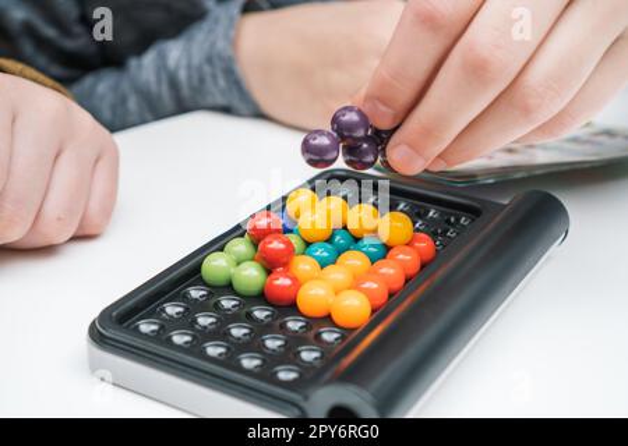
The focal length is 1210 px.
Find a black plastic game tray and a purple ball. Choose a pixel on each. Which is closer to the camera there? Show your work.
Black plastic game tray: at (324, 354), depth: about 34.6 cm
Purple ball: at (350, 123), depth: about 39.6 cm
Comparison: 34.6 < 39.6
Answer: black plastic game tray
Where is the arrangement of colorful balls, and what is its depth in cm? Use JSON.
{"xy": [324, 258], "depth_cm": 40.0}
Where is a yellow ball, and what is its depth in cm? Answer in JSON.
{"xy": [395, 229], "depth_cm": 40.5}
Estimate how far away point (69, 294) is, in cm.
40.1
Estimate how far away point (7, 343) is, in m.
0.372
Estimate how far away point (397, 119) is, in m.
0.405
